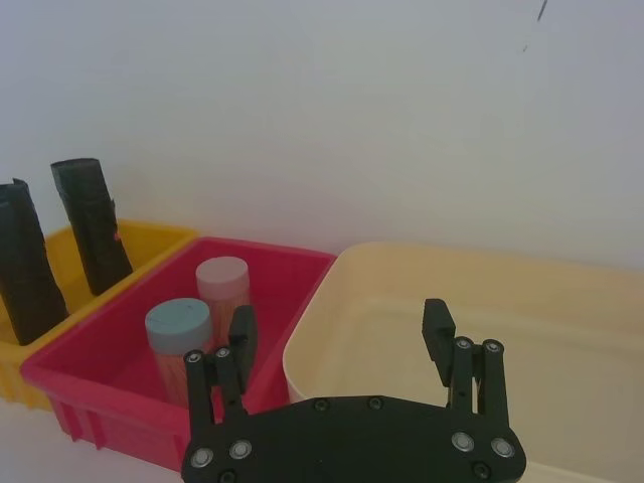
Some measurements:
What depth does the camera see the cream tub at (481, 256) at in inches?
16.6
From the camera, how far is point (130, 60) in inches?
18.2
For my depth test, please say which of point (580, 277) and point (612, 117) is the farther object.
point (580, 277)
quick q: point (569, 113) farther from cam than point (101, 201)?
No.
Could you estimate how far point (592, 343) is from the camera in inches?
15.8
Any idea how far point (569, 113) is from the cream tub at (481, 256) in inches?
6.2
So how far away from us is point (255, 84) in this picture in inches?
16.9
How far is point (612, 117) away from point (101, 201) in inches?
20.1
